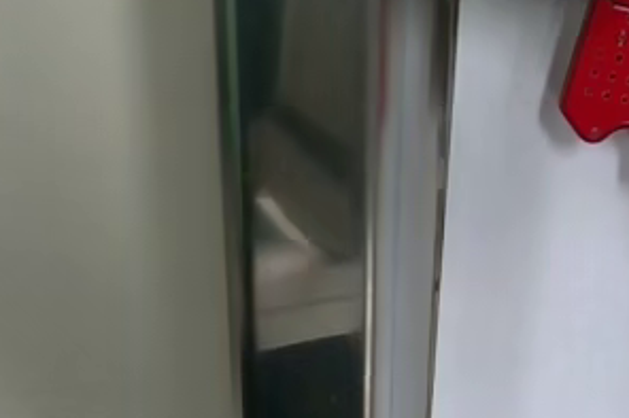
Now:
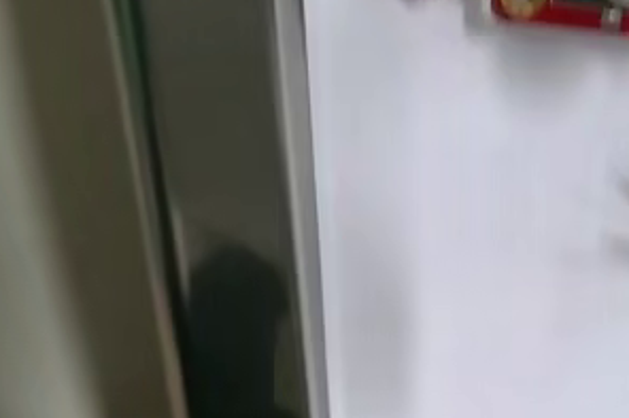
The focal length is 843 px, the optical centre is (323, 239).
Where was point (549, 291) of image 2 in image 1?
out of view
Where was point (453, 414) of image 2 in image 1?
out of view
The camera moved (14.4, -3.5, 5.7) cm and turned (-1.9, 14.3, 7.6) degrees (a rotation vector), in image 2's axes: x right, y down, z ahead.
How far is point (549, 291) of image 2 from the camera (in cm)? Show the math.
Match in image 1: out of view, so can't triangulate
Depth: about 12.5 cm
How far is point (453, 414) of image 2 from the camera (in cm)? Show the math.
Match in image 1: out of view, so can't triangulate
Depth: about 12.6 cm
